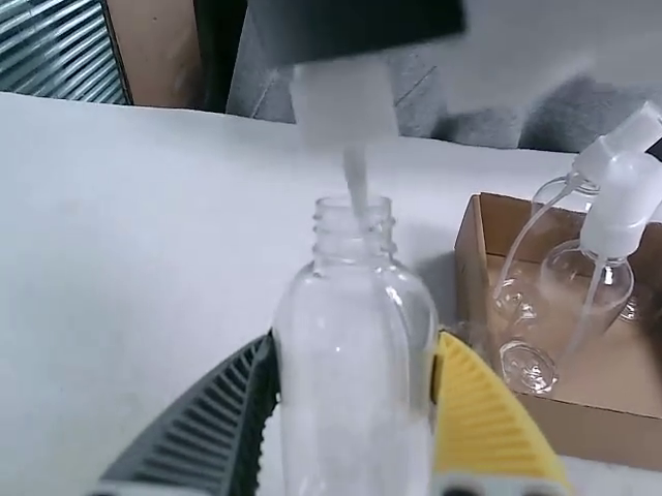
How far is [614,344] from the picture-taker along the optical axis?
299 millimetres

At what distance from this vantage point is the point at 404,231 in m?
0.360

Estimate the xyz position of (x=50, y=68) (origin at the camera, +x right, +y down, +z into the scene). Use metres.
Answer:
(-0.437, -0.280, 0.725)

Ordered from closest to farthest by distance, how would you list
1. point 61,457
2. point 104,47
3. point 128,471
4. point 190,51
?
point 128,471, point 61,457, point 104,47, point 190,51

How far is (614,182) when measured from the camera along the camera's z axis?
19.2 centimetres

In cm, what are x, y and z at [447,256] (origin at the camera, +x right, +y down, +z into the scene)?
(8.5, 0.6, 34.4)

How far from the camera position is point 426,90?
0.441 m

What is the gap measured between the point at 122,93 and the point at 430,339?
0.982m

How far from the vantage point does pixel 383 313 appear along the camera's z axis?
108 mm

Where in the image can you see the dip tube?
(355, 176)

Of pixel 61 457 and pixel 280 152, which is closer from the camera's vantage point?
pixel 61 457

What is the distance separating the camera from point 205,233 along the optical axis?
0.341 meters

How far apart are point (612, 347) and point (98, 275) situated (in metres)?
0.332

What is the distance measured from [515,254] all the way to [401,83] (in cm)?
20.3

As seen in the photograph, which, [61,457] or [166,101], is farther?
[166,101]

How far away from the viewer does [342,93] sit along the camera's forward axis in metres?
0.109

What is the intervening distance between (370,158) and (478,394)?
351 millimetres

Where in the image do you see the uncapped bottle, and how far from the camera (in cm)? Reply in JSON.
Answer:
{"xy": [352, 331], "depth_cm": 10.8}

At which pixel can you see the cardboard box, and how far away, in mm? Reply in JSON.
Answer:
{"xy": [559, 429], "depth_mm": 228}

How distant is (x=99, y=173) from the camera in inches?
14.97
